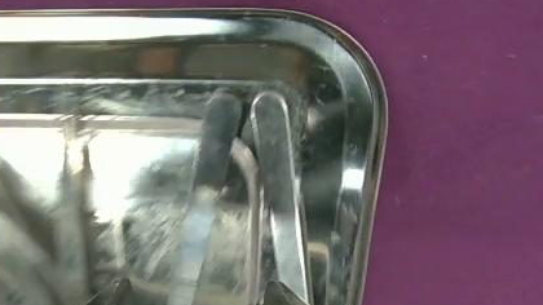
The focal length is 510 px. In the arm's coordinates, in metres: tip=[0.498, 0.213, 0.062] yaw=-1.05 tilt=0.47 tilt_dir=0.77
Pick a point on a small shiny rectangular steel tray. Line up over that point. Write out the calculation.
Small shiny rectangular steel tray: pixel (123, 84)
Spot straight below the gripper: (211, 236)
Offset right in the image ≈ -0.028 m
Offset up in the image ≈ 0.053 m
Image right, in the arm's axes = (cos(yaw), sin(yaw)) = (cos(-1.05), sin(-1.05)) = (0.498, -0.867)
Image up, in the arm's axes = (-sin(yaw), cos(yaw)) = (0.867, 0.498)
Move = offset right × image right + offset up × image up = -0.028 × (0.498, -0.867) + 0.053 × (0.867, 0.498) = (0.032, 0.051) m
New position = tip + move = (0.498, 0.213) + (0.032, 0.051) = (0.530, 0.264) m
Length of the move = √(0.032² + 0.051²) = 0.060 m
Already lined up (within 0.02 m)? 0.060 ≥ 0.02, so no
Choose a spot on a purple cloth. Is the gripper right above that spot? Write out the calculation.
Purple cloth: pixel (477, 8)
Spot straight below the gripper: (211, 236)
Offset right in the image ≈ 0.075 m
Offset up in the image ≈ 0.077 m
Image right, in the arm's axes = (cos(yaw), sin(yaw)) = (cos(-1.05), sin(-1.05)) = (0.498, -0.867)
Image up, in the arm's axes = (-sin(yaw), cos(yaw)) = (0.867, 0.498)
Move = offset right × image right + offset up × image up = 0.075 × (0.498, -0.867) + 0.077 × (0.867, 0.498) = (0.104, -0.027) m
New position = tip + move = (0.498, 0.213) + (0.104, -0.027) = (0.602, 0.186) m
Length of the move = √(0.104² + (-0.027)²) = 0.107 m
Lined up (within 0.02 m)? 0.107 ≥ 0.02, so no
